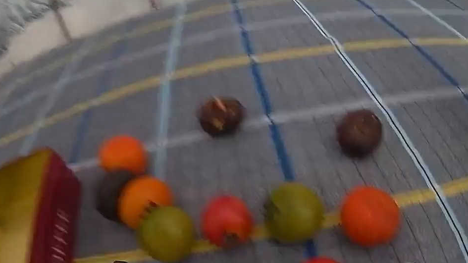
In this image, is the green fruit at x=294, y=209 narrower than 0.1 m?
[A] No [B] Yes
[B] Yes
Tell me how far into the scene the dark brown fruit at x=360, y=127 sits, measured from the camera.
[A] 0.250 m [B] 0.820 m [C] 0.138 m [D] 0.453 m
[A] 0.250 m
